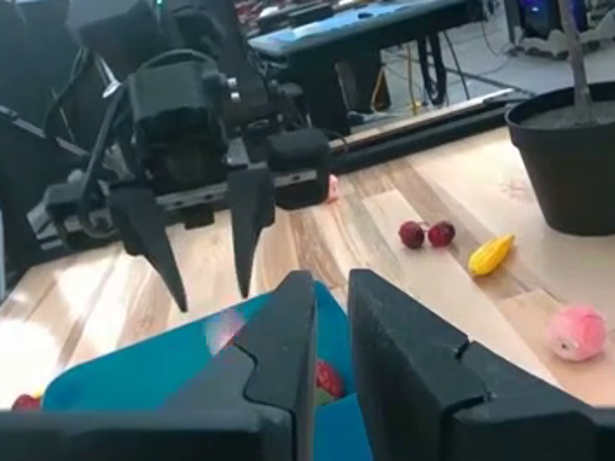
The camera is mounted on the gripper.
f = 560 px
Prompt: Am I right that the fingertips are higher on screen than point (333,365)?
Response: Yes.

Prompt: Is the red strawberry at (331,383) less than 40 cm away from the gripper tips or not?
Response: Yes.

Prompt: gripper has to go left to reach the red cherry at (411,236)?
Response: No.

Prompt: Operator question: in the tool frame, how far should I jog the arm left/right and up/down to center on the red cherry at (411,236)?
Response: Right: 11.1 cm, down: 16.2 cm.

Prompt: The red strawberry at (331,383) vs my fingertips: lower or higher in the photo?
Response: Lower.

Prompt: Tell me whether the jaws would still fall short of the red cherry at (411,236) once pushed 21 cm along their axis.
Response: Yes.

